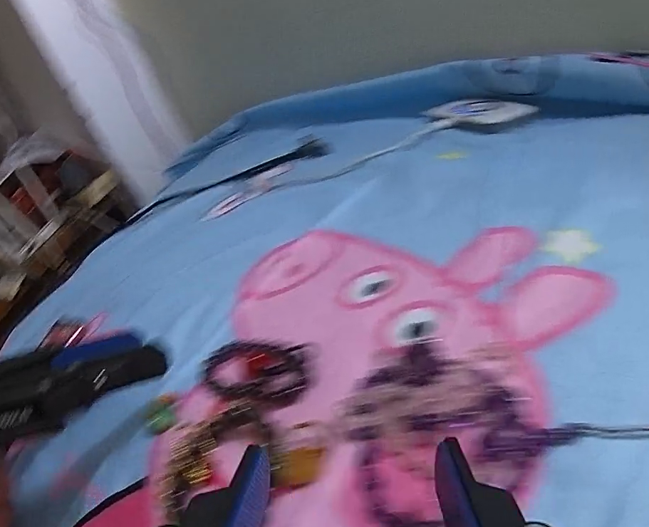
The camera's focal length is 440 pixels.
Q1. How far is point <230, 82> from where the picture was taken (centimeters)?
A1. 62.2 cm.

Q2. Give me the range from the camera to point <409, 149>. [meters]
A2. 0.365 m.

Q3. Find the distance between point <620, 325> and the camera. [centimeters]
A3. 14.4 cm.

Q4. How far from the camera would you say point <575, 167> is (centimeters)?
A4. 24.7 cm.

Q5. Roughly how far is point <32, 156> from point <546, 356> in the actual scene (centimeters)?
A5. 91.5 cm.

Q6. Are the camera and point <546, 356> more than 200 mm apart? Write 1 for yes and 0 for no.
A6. 0

